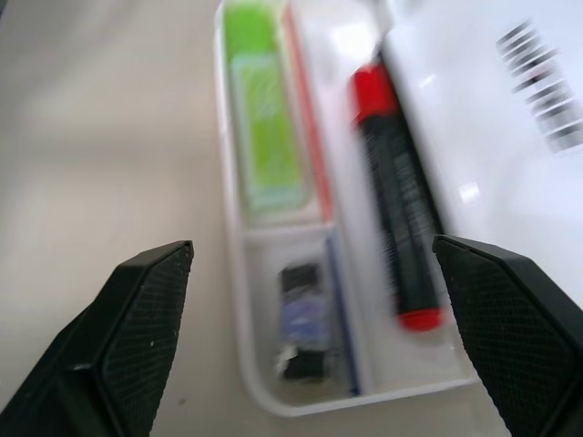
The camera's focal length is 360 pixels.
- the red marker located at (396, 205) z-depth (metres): 0.15
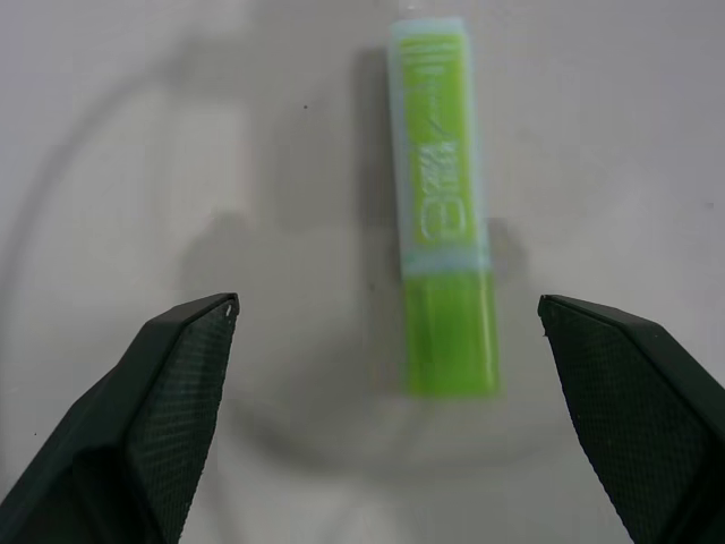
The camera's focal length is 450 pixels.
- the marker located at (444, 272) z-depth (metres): 0.11
